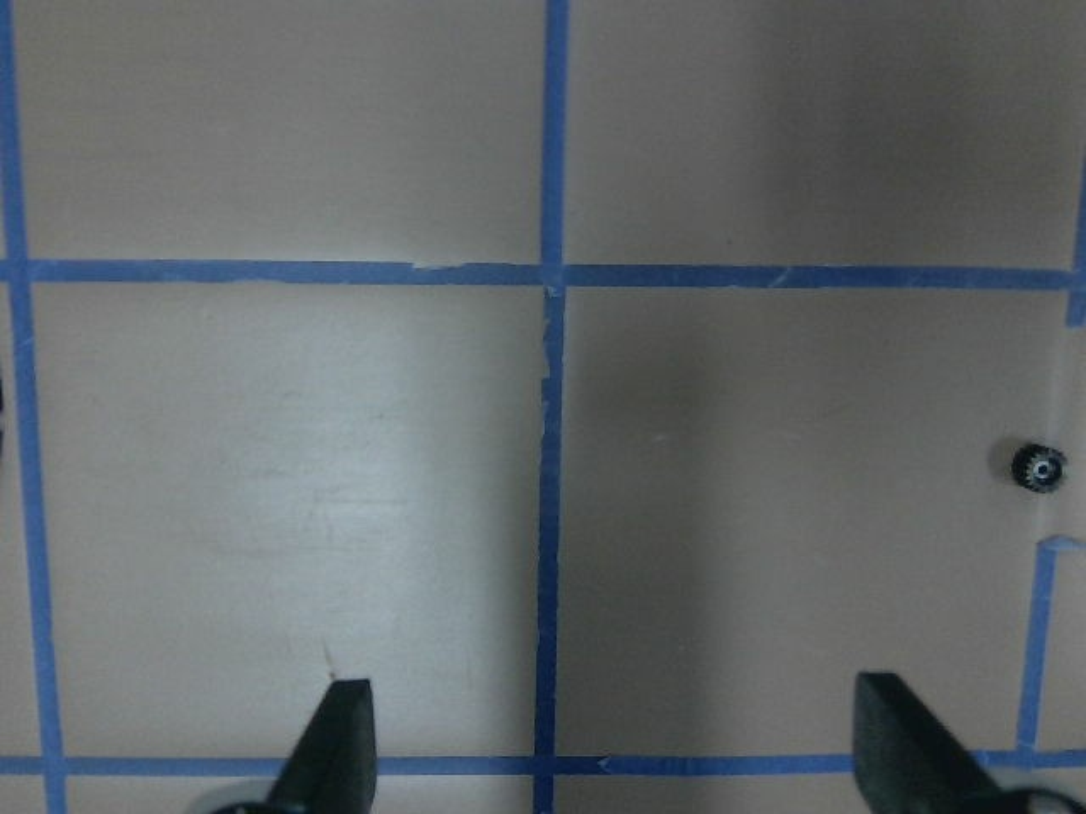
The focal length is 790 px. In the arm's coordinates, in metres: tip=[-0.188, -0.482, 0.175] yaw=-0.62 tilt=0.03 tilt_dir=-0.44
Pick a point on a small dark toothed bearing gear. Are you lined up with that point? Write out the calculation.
Small dark toothed bearing gear: pixel (1039, 467)
Spot straight below the gripper: (565, 483)
Error right in the image ≈ 0.223 m
Error up in the image ≈ 0.002 m
Image right, in the arm's axes = (cos(yaw), sin(yaw)) = (cos(-0.62), sin(-0.62)) = (0.814, -0.581)
Image up, in the arm's axes = (-sin(yaw), cos(yaw)) = (0.581, 0.814)
Move = error right × image right + error up × image up = 0.223 × (0.814, -0.581) + 0.002 × (0.581, 0.814) = (0.183, -0.128) m
Target = tip + move = (-0.188, -0.482) + (0.183, -0.128) = (-0.005, -0.610) m
Length of the move = √(0.183² + (-0.128)²) = 0.223 m
Lined up (within 0.02 m)? 0.223 ≥ 0.02, so no
